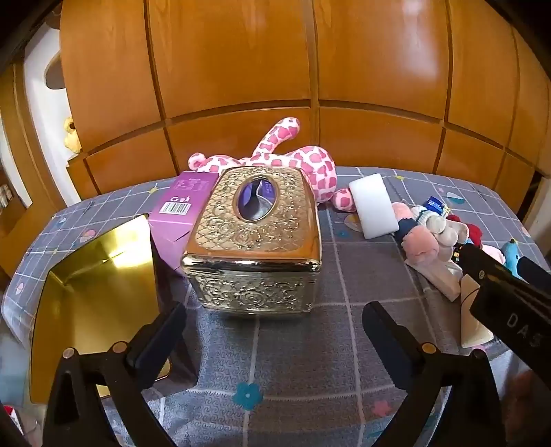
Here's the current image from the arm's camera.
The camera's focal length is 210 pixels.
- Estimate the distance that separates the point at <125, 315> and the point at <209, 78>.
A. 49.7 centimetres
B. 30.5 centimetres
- A.
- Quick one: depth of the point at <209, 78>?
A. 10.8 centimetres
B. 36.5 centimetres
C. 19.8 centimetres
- B.
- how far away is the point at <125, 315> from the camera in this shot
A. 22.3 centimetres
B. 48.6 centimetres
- A.
